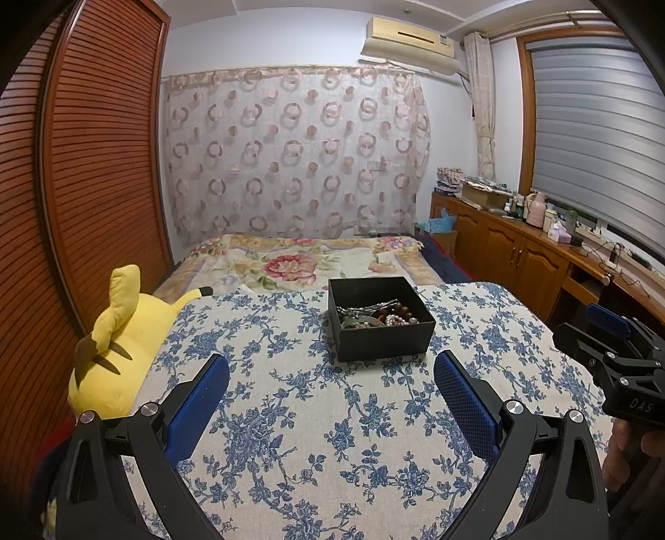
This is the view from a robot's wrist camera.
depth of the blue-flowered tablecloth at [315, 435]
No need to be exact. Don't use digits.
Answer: twenty-three centimetres
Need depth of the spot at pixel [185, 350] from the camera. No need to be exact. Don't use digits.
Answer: thirty-two centimetres
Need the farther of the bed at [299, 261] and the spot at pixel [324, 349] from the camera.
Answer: the bed at [299, 261]
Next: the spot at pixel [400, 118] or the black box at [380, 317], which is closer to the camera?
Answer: the black box at [380, 317]
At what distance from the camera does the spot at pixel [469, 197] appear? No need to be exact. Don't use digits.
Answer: one hundred seventy-two centimetres
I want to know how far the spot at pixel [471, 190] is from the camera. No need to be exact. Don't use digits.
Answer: one hundred sixty-seven centimetres
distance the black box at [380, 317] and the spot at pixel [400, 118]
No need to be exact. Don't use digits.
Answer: two hundred twelve centimetres
